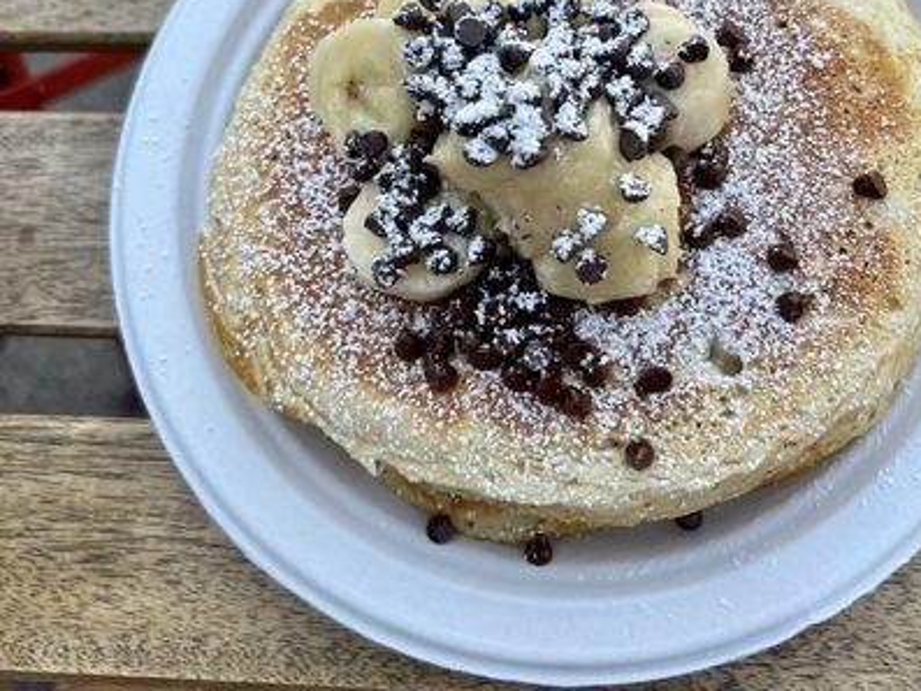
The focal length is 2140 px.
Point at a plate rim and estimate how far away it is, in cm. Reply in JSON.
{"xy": [599, 671], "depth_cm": 53.3}
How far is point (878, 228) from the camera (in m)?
0.54
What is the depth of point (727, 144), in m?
0.55
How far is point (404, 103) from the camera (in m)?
0.54
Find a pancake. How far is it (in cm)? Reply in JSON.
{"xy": [722, 293], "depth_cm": 53.7}
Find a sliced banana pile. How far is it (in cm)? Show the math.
Position in the image: (518, 131)
Edge pixels: (328, 131), (718, 131)
Apparent size = 718 - 328 = 390 px
Physical size: about 9.5 cm
Distance from the camera = focal length * physical size / apparent size = 2140 * 9.5 / 390 = 52.1 cm
